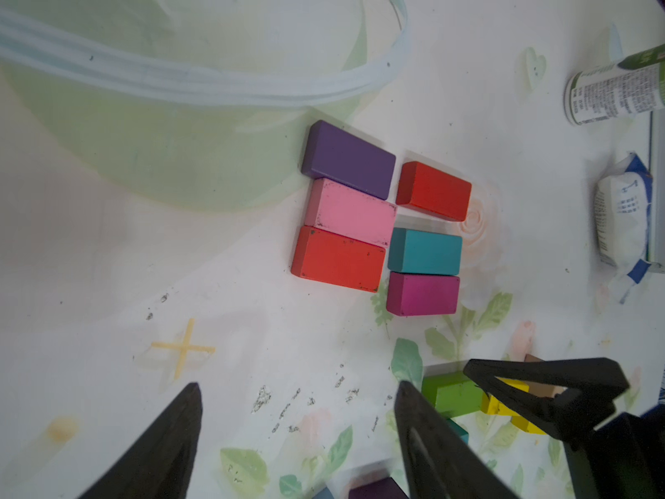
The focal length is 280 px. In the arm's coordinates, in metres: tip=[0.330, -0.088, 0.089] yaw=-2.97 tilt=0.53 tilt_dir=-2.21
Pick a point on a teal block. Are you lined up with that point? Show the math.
Teal block: pixel (422, 252)
Spot straight below the gripper: (248, 315)
Error right in the picture ≈ 0.127 m
Error up in the picture ≈ 0.030 m
Picture right, in the arm's axes = (cos(yaw), sin(yaw)) = (cos(-2.97), sin(-2.97)) = (-0.985, -0.171)
Picture up, in the arm's axes = (-sin(yaw), cos(yaw)) = (0.171, -0.985)
Move = error right · picture right + error up · picture up = 0.127 · (-0.985, -0.171) + 0.030 · (0.171, -0.985) = (-0.120, -0.051) m
New position = tip + move = (0.330, -0.088) + (-0.120, -0.051) = (0.210, -0.139) m
Length of the move = √((-0.120)² + (-0.051)²) = 0.130 m
Lined up (within 0.02 m)? 0.130 ≥ 0.02, so no
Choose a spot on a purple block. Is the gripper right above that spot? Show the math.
Purple block: pixel (342, 158)
Spot straight below the gripper: (248, 315)
Error right in the picture ≈ 0.059 m
Error up in the picture ≈ 0.089 m
Picture right, in the arm's axes = (cos(yaw), sin(yaw)) = (cos(-2.97), sin(-2.97)) = (-0.985, -0.171)
Picture up, in the arm's axes = (-sin(yaw), cos(yaw)) = (0.171, -0.985)
Move = error right · picture right + error up · picture up = 0.059 · (-0.985, -0.171) + 0.089 · (0.171, -0.985) = (-0.043, -0.098) m
New position = tip + move = (0.330, -0.088) + (-0.043, -0.098) = (0.287, -0.186) m
Length of the move = √((-0.043)² + (-0.098)²) = 0.107 m
Lined up (within 0.02 m)? 0.107 ≥ 0.02, so no
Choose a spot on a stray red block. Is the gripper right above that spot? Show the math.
Stray red block: pixel (433, 191)
Spot straight below the gripper: (248, 315)
Error right in the picture ≈ 0.137 m
Error up in the picture ≈ 0.072 m
Picture right, in the arm's axes = (cos(yaw), sin(yaw)) = (cos(-2.97), sin(-2.97)) = (-0.985, -0.171)
Picture up, in the arm's axes = (-sin(yaw), cos(yaw)) = (0.171, -0.985)
Move = error right · picture right + error up · picture up = 0.137 · (-0.985, -0.171) + 0.072 · (0.171, -0.985) = (-0.123, -0.094) m
New position = tip + move = (0.330, -0.088) + (-0.123, -0.094) = (0.207, -0.182) m
Length of the move = √((-0.123)² + (-0.094)²) = 0.155 m
Lined up (within 0.02 m)? 0.155 ≥ 0.02, so no
